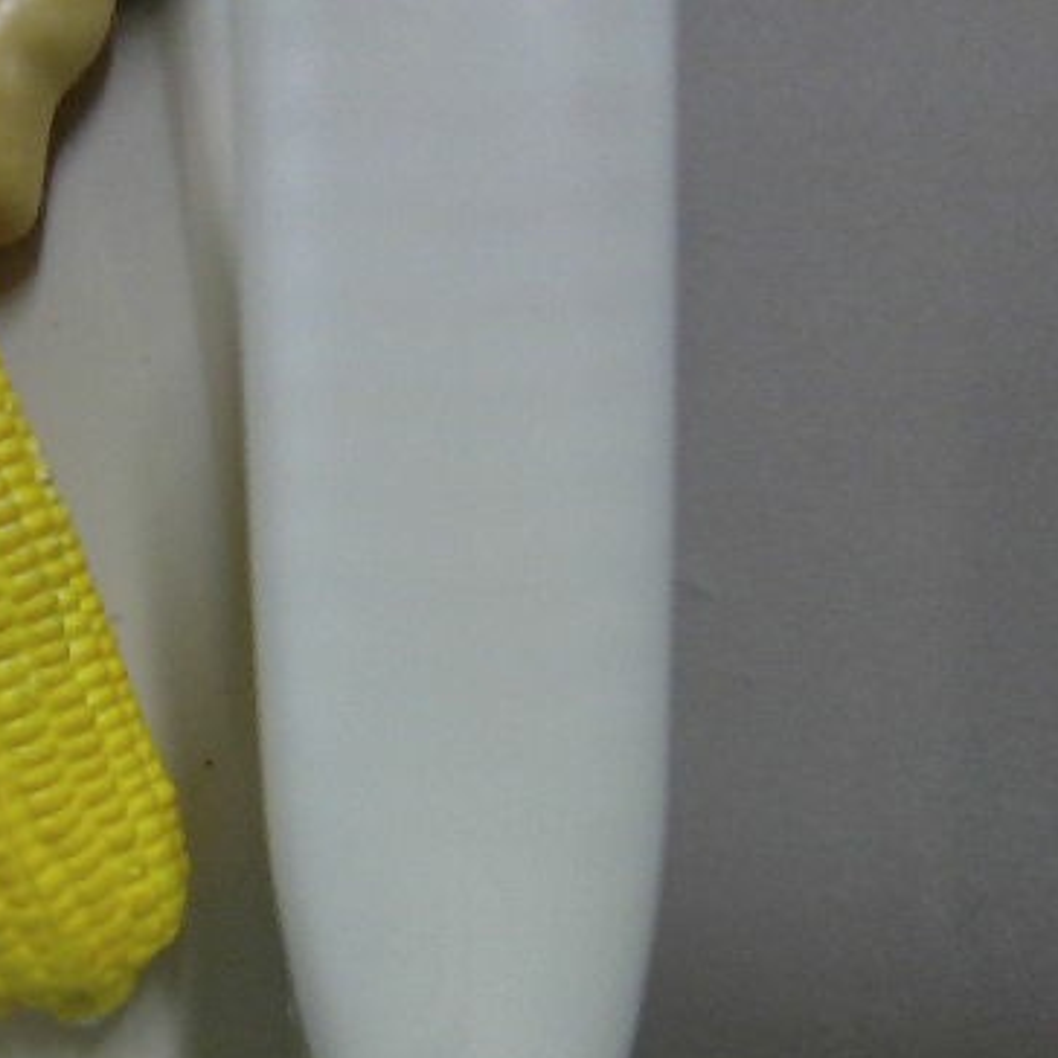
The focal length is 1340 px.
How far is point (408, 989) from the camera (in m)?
0.11
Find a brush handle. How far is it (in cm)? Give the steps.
Location: (457, 158)
Endpoints: (260, 694), (664, 694)
Size in the image = 664 - 260 = 404 px
Real size ≈ 3.4 cm
Distance from the camera = focal length × real size / size in the image = 1340 × 3.4 / 404 = 11.3 cm
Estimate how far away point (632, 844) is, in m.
0.12
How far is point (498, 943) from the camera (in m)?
0.11
